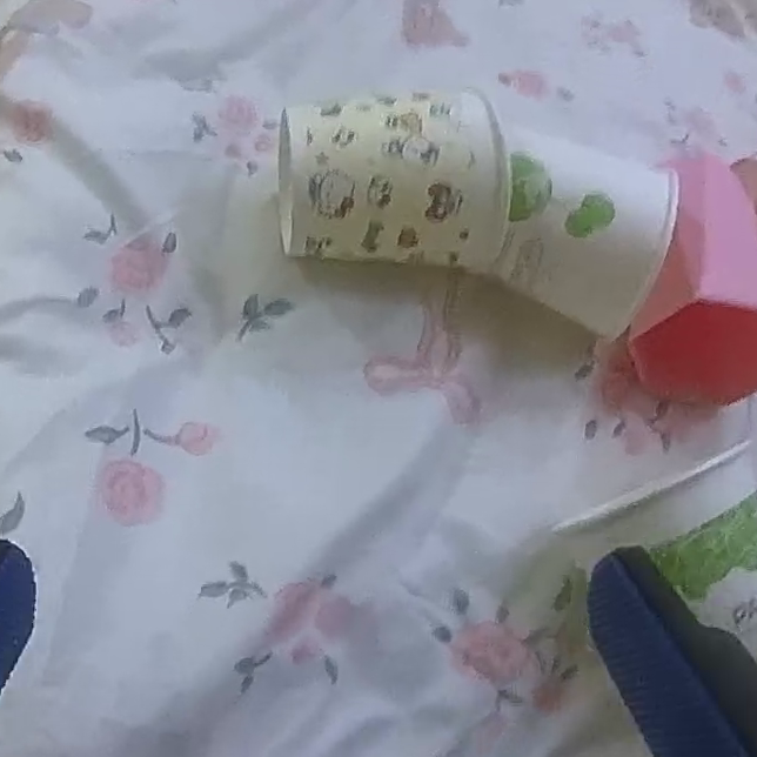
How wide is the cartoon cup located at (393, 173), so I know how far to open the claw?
About 7.4cm.
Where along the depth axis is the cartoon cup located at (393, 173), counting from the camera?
Its depth is about 22.5cm.
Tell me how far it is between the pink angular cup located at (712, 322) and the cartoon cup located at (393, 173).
About 12.5cm apart.
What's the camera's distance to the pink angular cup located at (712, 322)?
It's roughly 22.9cm from the lens.
